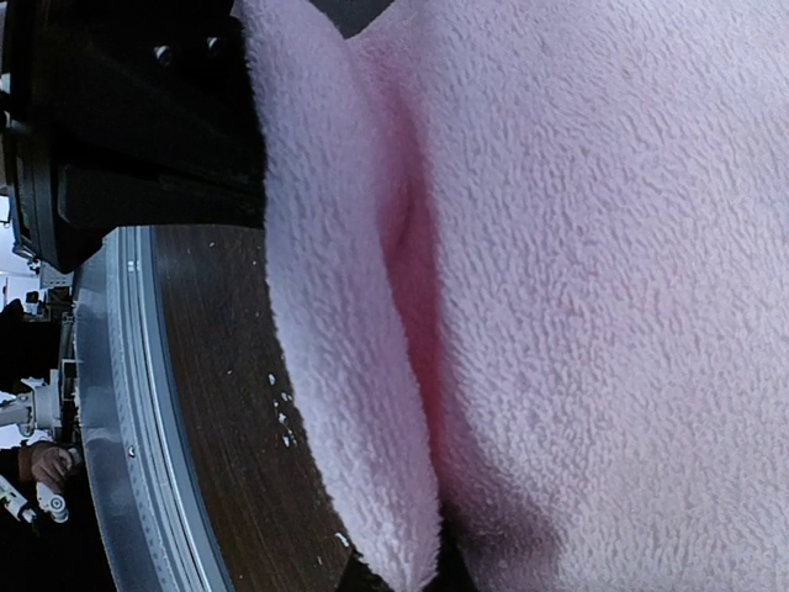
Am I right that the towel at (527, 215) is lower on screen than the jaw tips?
No.
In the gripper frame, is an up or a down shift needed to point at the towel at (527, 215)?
Up.
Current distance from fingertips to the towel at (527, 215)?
0.074m.
